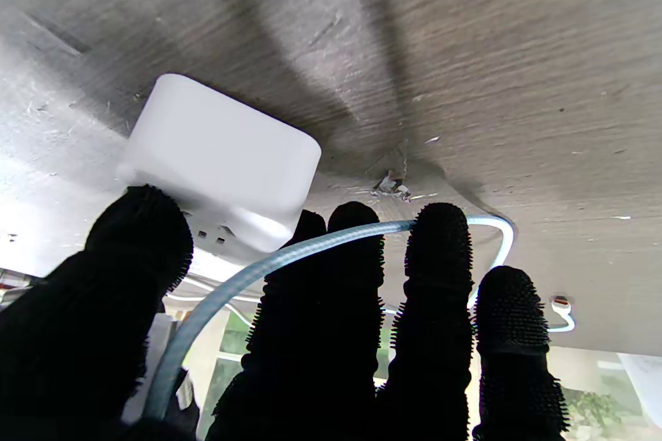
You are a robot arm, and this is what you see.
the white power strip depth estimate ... 8.8 cm.
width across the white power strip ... 4.4 cm.
